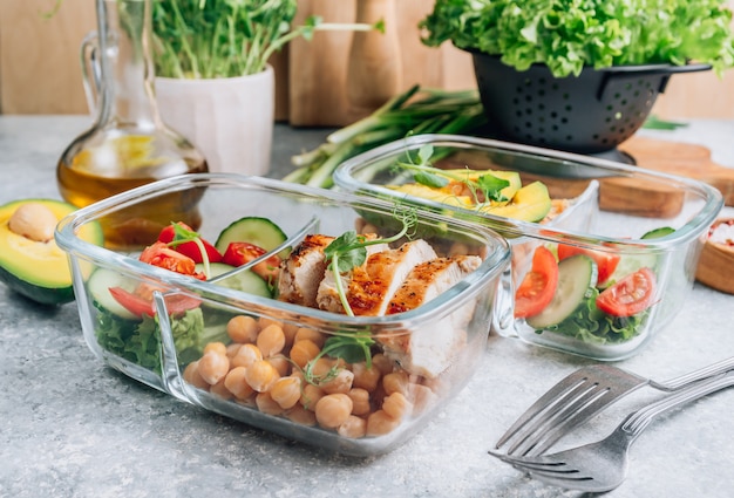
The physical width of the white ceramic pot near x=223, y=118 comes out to 9.1 centimeters.
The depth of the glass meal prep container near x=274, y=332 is 63.1 centimeters.
